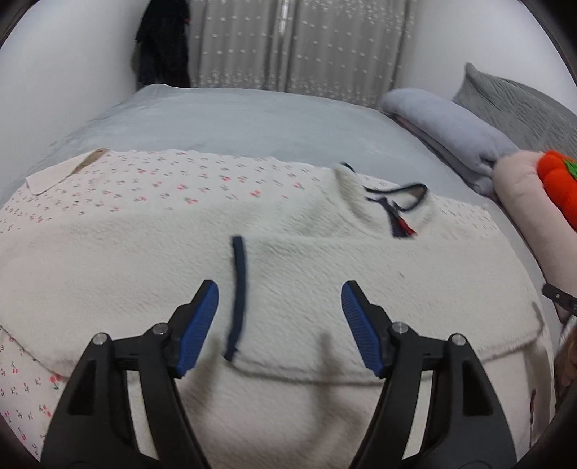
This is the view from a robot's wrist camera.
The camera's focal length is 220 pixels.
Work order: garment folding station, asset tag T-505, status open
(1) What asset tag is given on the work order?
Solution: T-505
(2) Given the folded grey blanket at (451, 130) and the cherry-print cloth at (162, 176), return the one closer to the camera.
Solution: The cherry-print cloth.
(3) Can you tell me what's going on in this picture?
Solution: Two black robot grippers are held over a cream garment with dark trim that is spread out on a bed.
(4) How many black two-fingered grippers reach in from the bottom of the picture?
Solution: Two
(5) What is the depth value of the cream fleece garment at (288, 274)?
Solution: About 7.1 inches.
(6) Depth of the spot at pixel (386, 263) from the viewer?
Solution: About 7.7 inches.
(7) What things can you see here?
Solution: A cream garment, a bed with a small-patterned sheet, grey bedding, a dark hanging garment, a bright orange-red item and black grippers.
